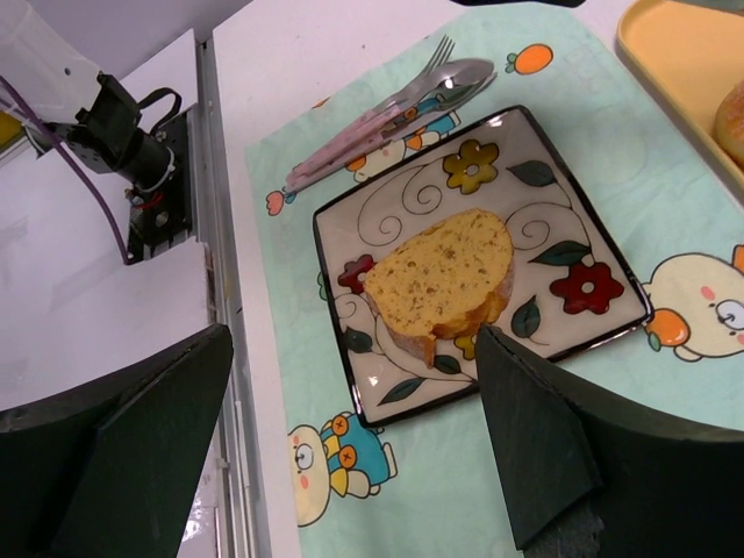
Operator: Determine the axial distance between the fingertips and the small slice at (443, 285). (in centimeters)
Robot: Roughly 13 centimeters ahead of the tips.
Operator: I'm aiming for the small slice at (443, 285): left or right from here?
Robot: Easy: right.
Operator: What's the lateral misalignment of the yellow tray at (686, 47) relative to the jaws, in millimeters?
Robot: It comes to 246 millimeters right.
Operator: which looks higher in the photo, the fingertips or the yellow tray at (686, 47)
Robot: In the photo, the yellow tray at (686, 47) appears higher than the fingertips.
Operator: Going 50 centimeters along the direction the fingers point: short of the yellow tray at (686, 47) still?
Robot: no
